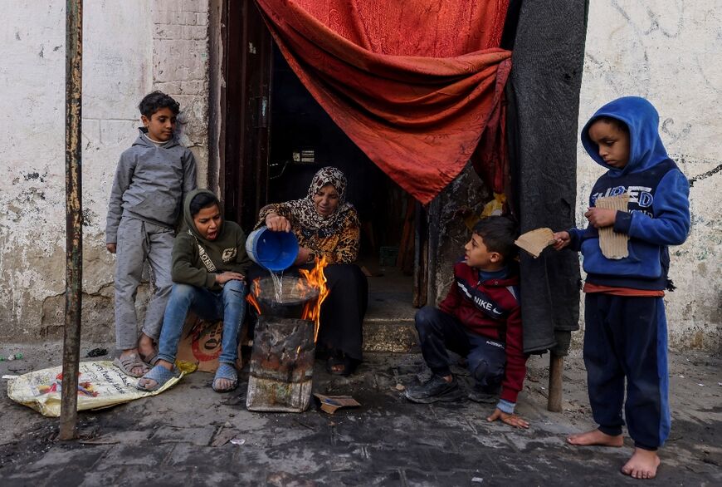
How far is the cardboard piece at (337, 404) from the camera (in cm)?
335.3
